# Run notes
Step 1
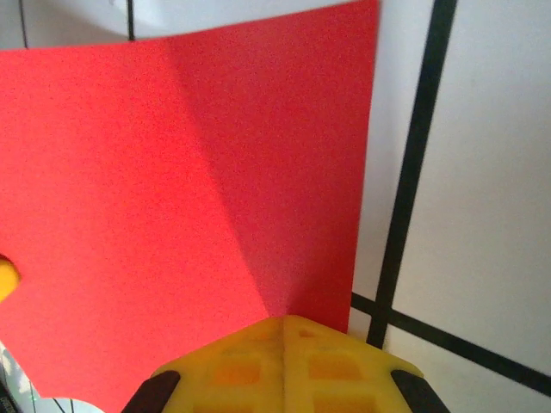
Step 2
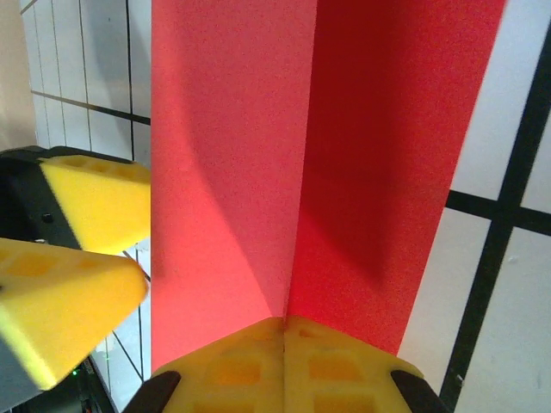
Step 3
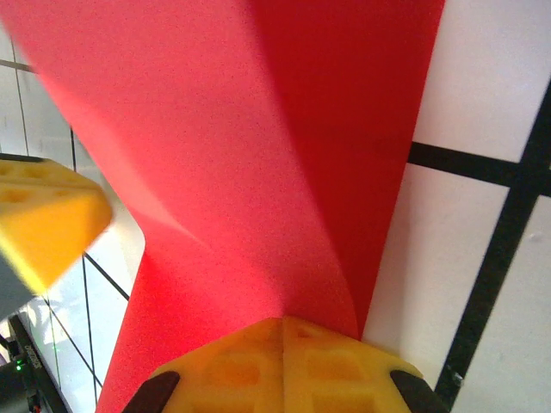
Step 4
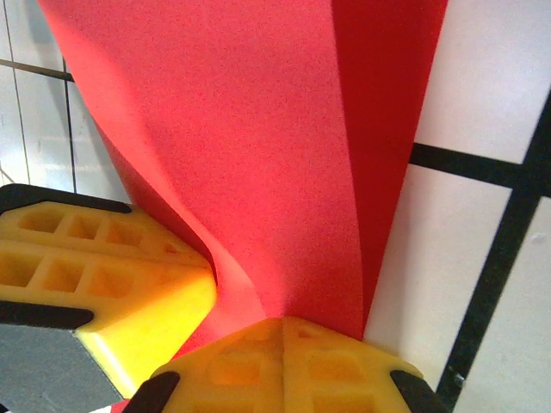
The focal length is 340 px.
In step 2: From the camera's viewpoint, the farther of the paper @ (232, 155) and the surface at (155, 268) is the surface at (155, 268).
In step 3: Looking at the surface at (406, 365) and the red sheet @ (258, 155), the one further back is the red sheet @ (258, 155).
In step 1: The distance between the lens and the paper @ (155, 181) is 4 inches.
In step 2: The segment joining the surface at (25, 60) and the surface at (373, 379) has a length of 27 inches.
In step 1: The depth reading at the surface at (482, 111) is 2 inches.
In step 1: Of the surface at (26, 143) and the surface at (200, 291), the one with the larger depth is the surface at (26, 143).
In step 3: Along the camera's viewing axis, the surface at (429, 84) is 2 inches out.
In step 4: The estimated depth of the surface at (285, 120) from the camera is 3 inches.
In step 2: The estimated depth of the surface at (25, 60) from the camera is 21 inches.
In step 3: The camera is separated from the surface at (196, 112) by 4 inches.
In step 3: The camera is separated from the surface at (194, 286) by 5 inches.
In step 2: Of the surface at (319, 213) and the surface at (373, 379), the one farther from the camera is the surface at (319, 213).
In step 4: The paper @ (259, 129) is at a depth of 3 inches.
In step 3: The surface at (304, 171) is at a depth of 3 inches.
